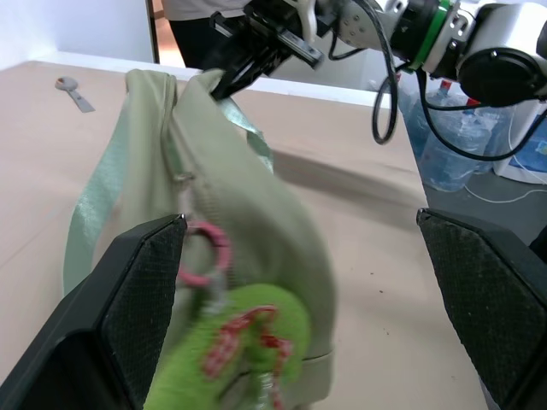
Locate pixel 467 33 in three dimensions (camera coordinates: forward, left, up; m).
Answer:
(0.297, -0.172, 0.152)

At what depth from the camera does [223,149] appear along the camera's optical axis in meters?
0.155

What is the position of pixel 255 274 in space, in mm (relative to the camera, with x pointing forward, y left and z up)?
(138, 8, -29)

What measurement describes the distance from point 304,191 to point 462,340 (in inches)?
12.65

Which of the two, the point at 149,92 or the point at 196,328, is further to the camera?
the point at 149,92

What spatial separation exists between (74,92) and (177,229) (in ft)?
2.007

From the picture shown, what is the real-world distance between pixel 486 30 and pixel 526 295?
0.312 m

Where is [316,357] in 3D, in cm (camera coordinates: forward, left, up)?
(16.5, -2.1, -7.6)

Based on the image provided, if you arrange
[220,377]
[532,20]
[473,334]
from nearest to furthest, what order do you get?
[473,334] < [220,377] < [532,20]

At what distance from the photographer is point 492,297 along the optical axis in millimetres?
69

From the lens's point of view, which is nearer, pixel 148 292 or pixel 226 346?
pixel 148 292

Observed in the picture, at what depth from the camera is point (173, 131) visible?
175mm

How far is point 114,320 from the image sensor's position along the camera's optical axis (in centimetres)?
6.0

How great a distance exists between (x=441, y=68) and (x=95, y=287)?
354 millimetres

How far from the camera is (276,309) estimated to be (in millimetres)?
132

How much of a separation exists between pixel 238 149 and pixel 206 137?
0.018 meters

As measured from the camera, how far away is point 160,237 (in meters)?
0.085

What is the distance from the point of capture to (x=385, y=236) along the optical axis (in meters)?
0.344

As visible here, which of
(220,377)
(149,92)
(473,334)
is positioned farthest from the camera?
(149,92)

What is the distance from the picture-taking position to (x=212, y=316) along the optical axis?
122 mm

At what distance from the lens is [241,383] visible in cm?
13.1

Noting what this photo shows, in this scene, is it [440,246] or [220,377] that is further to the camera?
[220,377]

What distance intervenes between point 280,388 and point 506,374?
0.330 feet
